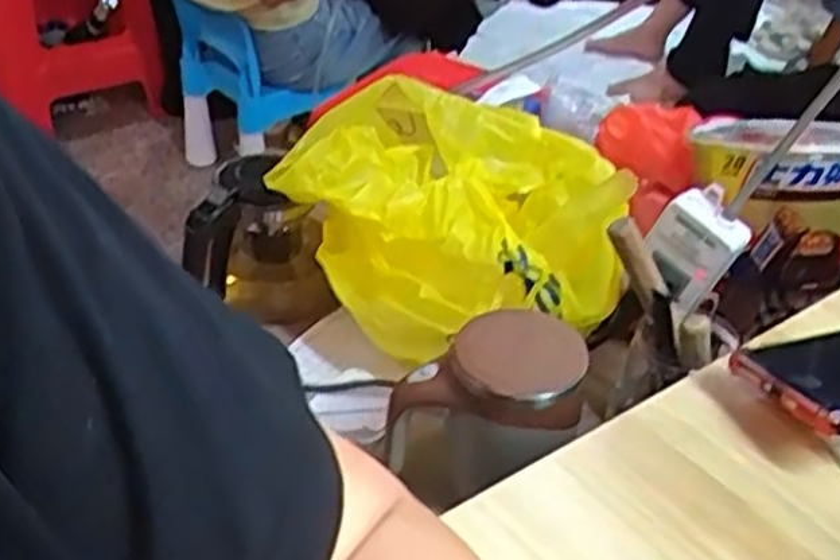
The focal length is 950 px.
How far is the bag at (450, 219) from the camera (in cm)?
75.4
